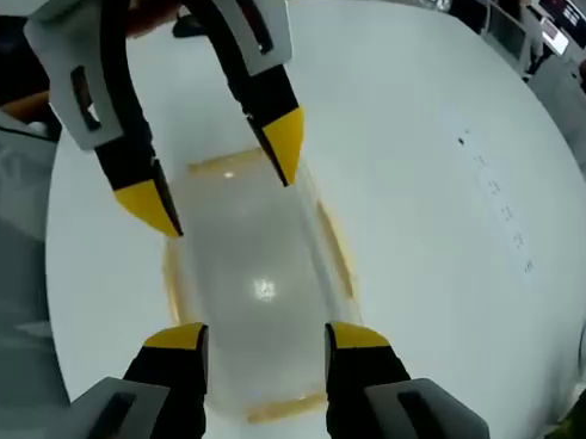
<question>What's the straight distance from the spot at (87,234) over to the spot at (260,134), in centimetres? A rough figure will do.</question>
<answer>25 centimetres</answer>
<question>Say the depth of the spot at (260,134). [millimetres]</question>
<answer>112 millimetres from the camera.</answer>
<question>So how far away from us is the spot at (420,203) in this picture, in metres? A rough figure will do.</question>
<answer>Depth: 0.26 metres.</answer>
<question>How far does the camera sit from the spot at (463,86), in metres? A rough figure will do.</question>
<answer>0.36 metres, roughly.</answer>
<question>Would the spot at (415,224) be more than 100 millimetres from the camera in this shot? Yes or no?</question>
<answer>yes</answer>
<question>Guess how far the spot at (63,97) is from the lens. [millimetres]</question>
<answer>It's about 58 millimetres away.</answer>
